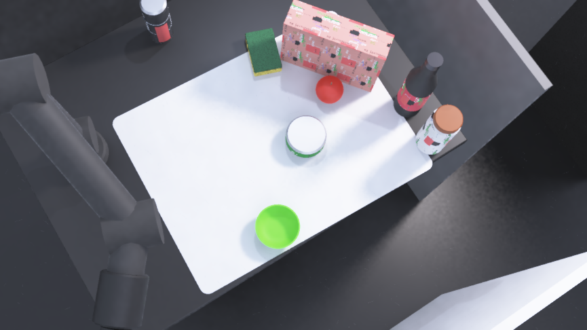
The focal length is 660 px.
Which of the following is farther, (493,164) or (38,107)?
(493,164)

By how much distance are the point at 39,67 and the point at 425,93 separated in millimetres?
712

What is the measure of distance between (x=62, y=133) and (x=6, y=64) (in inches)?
4.68

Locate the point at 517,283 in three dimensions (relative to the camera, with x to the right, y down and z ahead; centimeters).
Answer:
(47.7, 25.4, 141.2)

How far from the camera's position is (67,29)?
4.996ft

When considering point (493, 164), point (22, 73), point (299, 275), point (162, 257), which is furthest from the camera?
point (493, 164)

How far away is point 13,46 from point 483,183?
1.584 m

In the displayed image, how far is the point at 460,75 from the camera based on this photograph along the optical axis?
1579 mm

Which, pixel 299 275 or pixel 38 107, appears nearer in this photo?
pixel 38 107

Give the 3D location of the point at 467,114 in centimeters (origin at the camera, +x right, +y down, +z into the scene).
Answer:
(43.5, -12.5, 165.4)

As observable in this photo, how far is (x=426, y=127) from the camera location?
131.5 cm

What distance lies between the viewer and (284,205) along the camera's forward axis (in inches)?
52.30

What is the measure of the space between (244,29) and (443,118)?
487mm

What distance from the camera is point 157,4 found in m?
1.315

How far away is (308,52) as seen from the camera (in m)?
1.358

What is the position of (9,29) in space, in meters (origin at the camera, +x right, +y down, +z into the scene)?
(-0.601, -0.288, 1.402)

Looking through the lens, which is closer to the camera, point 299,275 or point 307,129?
point 307,129

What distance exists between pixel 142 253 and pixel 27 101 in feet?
0.906

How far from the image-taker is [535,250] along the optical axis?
2.275 metres

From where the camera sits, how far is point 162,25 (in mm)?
1364

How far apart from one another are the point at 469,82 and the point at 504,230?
35.25 inches

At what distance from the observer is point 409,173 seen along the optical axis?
1391mm

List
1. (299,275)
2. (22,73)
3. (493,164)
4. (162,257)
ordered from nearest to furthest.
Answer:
(22,73) → (162,257) → (299,275) → (493,164)
